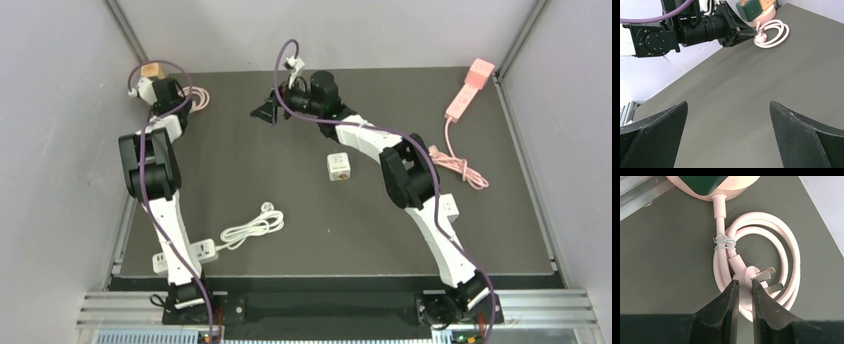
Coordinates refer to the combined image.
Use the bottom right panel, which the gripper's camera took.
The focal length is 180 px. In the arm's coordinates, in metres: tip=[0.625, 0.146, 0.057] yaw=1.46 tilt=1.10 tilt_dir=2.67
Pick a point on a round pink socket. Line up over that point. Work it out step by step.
Round pink socket: at (746, 176)
Where the gripper would land: (743, 284)
Error right in the image ≈ -0.002 m
Error up in the image ≈ 0.091 m
Image right, in the arm's axes = (cos(yaw), sin(yaw)) = (cos(1.46), sin(1.46)) = (0.111, 0.994)
Image up, in the arm's axes = (-sin(yaw), cos(yaw)) = (-0.994, 0.111)
Move = error right × image right + error up × image up = -0.002 × (0.111, 0.994) + 0.091 × (-0.994, 0.111) = (-0.091, 0.008) m
Target = tip + move = (0.625, 0.146) + (-0.091, 0.008) = (0.534, 0.154) m
Length of the move = √((-0.091)² + 0.008²) = 0.091 m
Lined up already (within 0.02 m)? 0.091 ≥ 0.02, so no
